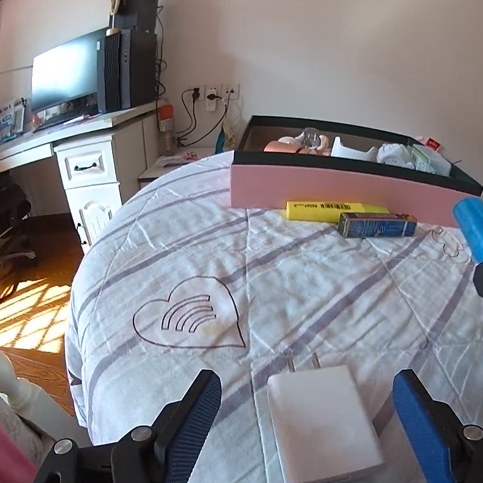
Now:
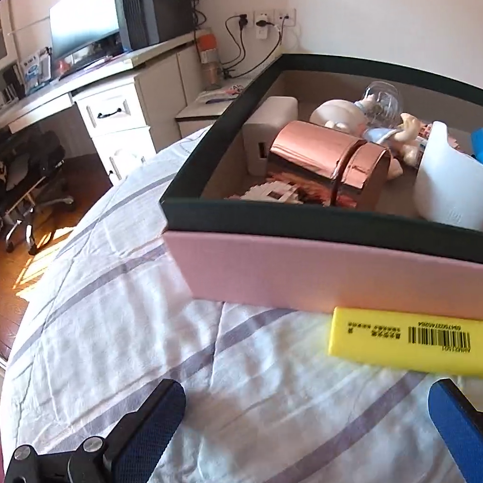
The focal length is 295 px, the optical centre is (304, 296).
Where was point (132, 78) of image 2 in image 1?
[109, 136]
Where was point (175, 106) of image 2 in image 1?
[138, 168]
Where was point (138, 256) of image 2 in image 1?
[197, 197]
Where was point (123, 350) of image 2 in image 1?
[200, 221]
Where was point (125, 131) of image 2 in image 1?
[98, 186]
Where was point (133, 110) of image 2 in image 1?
[107, 166]
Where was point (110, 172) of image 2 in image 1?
[79, 225]
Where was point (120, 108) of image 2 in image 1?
[95, 162]
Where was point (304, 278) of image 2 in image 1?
[289, 185]
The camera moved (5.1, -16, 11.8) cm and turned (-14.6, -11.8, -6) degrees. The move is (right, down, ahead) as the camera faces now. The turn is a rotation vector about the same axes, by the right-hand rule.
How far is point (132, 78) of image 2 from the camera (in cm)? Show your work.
In image 1: (109, 136)
Lens distortion: too large to triangulate
Depth ≈ 57.2 cm
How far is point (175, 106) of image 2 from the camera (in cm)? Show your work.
In image 1: (138, 168)
Lens distortion: too large to triangulate
Depth ≈ 83.3 cm
